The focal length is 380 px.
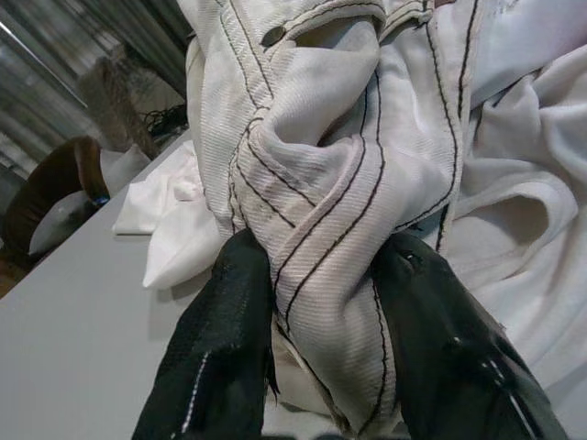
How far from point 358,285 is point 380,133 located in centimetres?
5.0

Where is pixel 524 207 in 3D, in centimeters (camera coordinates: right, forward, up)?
(7.7, 12.5, 0.5)

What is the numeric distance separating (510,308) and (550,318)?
0.011 metres

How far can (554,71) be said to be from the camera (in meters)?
0.122

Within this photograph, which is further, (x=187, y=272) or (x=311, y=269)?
(x=187, y=272)

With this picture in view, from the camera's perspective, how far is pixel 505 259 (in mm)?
121

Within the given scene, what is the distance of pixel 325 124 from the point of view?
0.322 ft

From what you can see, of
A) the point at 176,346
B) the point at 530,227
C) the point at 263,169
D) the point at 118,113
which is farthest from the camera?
the point at 118,113

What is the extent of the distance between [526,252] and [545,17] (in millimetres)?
85

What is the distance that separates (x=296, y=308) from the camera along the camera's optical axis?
0.254ft

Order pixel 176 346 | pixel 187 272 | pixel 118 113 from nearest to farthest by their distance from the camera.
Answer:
pixel 176 346, pixel 187 272, pixel 118 113

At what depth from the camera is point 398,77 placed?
119 mm

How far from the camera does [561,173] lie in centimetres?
12.4

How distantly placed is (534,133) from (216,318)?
12.2 centimetres

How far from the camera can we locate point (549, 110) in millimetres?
122

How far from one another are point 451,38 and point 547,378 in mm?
111

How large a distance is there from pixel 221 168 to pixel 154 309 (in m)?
0.211

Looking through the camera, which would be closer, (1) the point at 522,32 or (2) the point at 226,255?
(2) the point at 226,255

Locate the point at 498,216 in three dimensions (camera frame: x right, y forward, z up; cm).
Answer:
(7.0, 12.9, 0.2)

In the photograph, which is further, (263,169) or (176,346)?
(263,169)

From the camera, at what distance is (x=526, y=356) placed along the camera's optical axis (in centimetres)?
10.8

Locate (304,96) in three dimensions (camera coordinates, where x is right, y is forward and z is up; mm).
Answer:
(2, 93, 31)

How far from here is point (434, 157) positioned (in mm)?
105
